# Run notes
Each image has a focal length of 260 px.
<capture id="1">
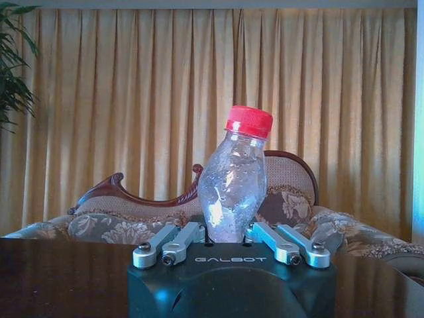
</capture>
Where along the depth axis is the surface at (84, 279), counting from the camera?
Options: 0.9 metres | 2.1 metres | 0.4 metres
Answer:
0.4 metres
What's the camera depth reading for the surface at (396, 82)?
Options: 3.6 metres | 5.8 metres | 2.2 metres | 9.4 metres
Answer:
2.2 metres
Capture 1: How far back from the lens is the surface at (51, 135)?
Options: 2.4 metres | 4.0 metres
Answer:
2.4 metres
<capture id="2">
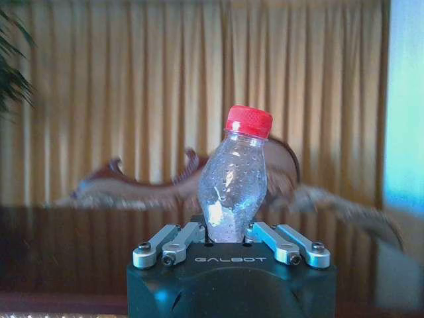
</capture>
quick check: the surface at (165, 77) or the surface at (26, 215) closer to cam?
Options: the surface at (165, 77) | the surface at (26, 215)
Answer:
the surface at (26, 215)
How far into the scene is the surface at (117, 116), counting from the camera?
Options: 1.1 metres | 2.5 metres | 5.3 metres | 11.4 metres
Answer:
2.5 metres
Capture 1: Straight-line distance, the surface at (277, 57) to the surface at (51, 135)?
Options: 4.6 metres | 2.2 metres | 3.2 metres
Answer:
2.2 metres
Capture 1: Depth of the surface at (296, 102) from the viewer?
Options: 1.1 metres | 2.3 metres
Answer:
2.3 metres
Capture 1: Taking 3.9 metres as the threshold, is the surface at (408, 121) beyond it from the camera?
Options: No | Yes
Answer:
No
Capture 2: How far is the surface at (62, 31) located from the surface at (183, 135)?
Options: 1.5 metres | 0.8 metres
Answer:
1.5 metres
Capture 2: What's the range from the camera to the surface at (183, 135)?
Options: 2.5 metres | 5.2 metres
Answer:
2.5 metres
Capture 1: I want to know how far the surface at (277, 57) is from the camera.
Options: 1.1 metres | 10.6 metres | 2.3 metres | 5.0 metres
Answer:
2.3 metres
